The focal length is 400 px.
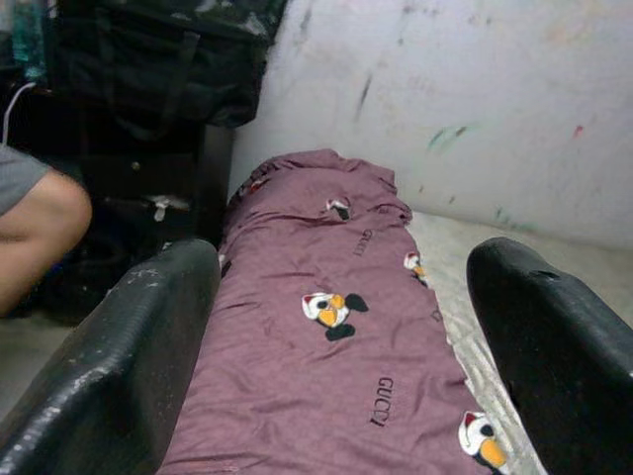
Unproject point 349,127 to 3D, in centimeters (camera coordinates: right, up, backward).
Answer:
(10.0, 36.8, -133.1)

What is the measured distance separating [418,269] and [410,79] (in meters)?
0.64

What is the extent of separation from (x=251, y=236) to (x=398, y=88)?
2.315 ft

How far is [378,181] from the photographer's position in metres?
1.30

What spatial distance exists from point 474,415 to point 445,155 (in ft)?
3.17

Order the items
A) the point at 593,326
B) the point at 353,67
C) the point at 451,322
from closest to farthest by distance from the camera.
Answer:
the point at 593,326, the point at 451,322, the point at 353,67

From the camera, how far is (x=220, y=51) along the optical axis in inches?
34.64

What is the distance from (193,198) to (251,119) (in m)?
0.26

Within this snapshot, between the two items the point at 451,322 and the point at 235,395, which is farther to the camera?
the point at 451,322

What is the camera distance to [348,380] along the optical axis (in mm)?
626

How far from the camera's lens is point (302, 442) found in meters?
0.51

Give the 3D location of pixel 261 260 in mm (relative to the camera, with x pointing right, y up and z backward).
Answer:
(-127, -50, -879)

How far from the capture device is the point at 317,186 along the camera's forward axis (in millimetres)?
1196

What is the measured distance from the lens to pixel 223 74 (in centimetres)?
90.1

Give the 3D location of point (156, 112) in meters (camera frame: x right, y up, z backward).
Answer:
(-0.367, 0.284, -0.902)

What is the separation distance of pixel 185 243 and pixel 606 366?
3.26 inches

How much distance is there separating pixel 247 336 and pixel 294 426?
189 millimetres

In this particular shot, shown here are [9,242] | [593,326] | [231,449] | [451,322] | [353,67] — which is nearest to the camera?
[593,326]

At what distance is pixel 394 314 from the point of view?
2.633 ft

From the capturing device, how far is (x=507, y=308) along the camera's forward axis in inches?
3.25

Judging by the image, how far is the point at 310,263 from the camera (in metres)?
0.90

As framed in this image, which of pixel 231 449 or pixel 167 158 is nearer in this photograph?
pixel 231 449

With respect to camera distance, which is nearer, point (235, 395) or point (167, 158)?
point (235, 395)
